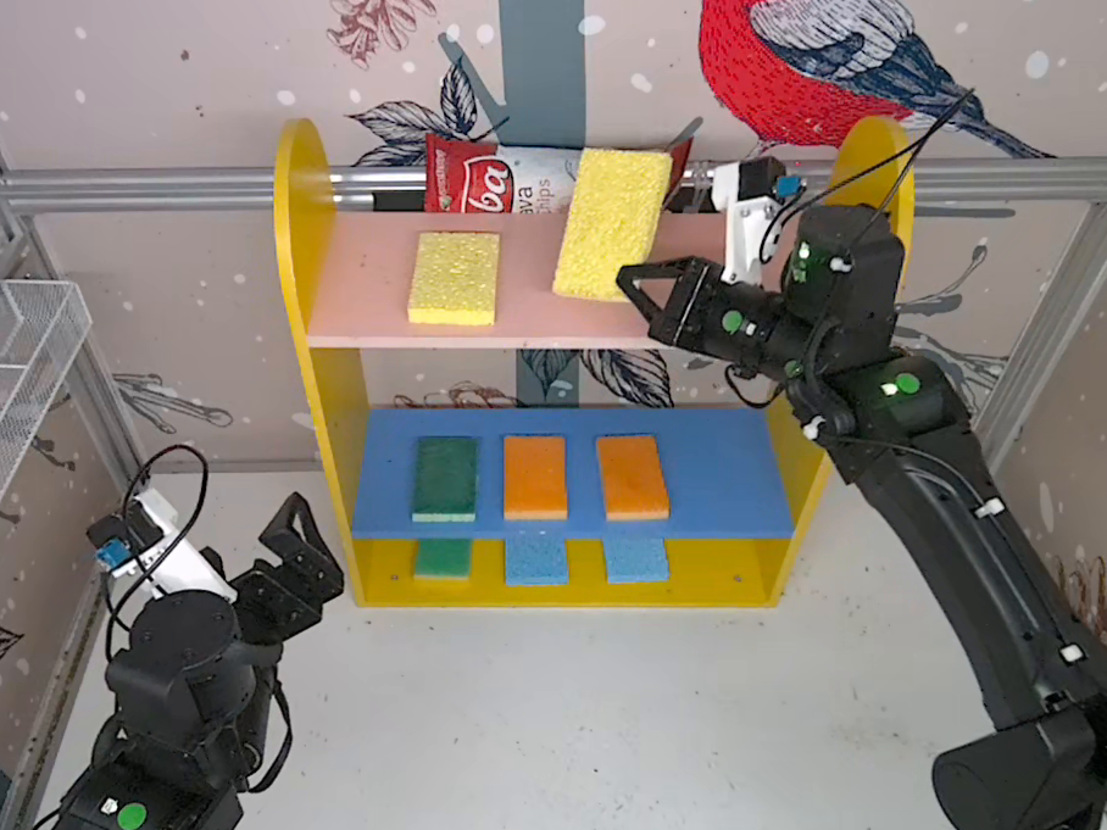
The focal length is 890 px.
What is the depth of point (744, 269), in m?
0.667
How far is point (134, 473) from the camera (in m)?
1.258
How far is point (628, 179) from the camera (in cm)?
72.8
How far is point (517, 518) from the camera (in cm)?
98.7
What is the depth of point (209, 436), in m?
1.225
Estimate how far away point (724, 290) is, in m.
0.657
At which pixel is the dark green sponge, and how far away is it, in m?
(444, 473), 1.006 m
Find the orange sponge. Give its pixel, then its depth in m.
(634, 482), 0.992 m
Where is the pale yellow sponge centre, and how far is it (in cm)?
(535, 464), 101.8 cm
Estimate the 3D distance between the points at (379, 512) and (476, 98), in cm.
44.4
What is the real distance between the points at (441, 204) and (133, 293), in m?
0.425
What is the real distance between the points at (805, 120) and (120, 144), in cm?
71.4
